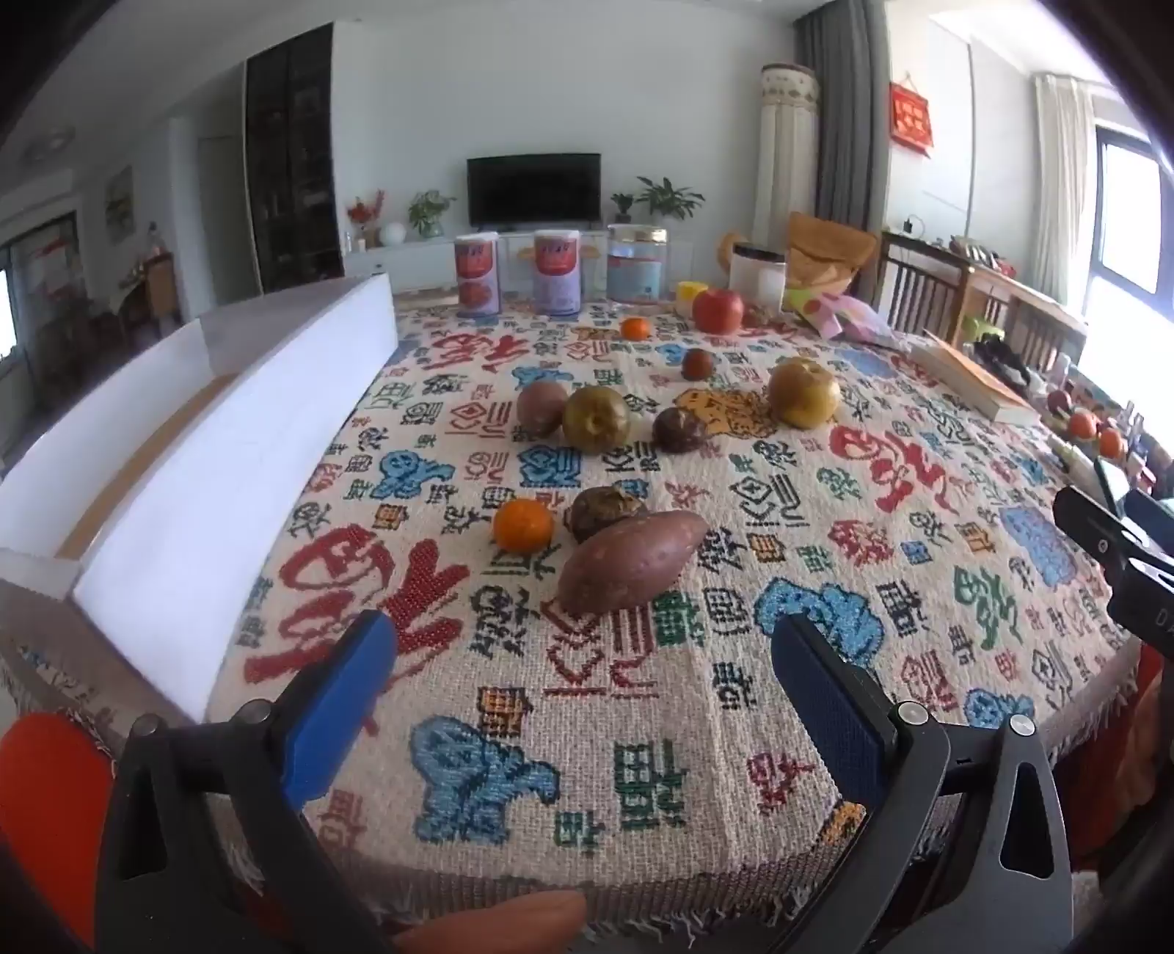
Q: narrower than 78mm, the sweet potato? True or false?
A: true
Q: how far away is the sweet potato from the camera in this shot
Tell me briefly.
A: In this image, the depth of the sweet potato is roughly 199mm.
